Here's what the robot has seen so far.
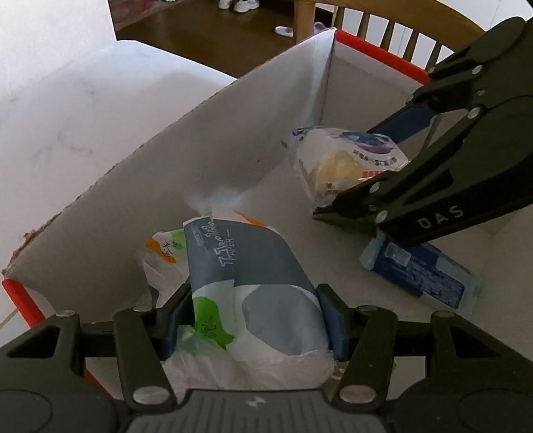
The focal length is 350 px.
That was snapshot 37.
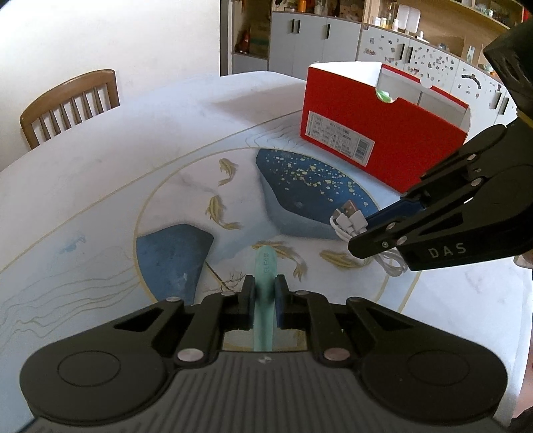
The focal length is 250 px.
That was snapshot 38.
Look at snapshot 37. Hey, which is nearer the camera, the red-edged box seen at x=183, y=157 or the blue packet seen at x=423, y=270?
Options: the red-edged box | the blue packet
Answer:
the red-edged box
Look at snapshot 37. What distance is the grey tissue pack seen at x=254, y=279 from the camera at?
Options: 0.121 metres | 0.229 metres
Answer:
0.121 metres
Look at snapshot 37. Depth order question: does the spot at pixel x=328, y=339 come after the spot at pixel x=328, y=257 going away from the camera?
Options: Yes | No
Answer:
No
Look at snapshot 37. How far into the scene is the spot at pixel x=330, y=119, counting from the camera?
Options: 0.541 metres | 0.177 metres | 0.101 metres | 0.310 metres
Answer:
0.310 metres
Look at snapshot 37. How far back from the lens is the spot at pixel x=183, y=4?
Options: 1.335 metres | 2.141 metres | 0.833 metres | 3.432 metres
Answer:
2.141 metres
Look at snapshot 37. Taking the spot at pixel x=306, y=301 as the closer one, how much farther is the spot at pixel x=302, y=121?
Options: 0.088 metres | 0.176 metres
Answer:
0.176 metres
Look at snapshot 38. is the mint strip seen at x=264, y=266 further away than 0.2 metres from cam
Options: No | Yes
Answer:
No
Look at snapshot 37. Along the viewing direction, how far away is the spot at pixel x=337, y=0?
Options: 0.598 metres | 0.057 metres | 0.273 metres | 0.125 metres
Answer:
0.598 metres
